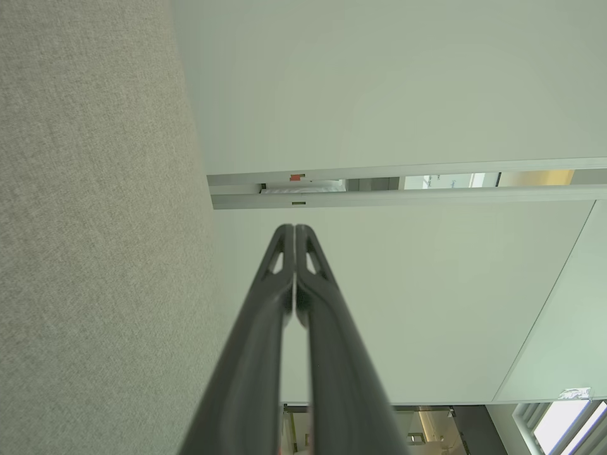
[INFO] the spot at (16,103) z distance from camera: 13.8 cm
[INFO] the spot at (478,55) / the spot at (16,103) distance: 73.4 cm
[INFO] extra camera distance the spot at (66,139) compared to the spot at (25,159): 2.6 cm
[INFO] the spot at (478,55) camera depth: 60.8 cm
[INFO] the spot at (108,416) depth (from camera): 20.5 cm
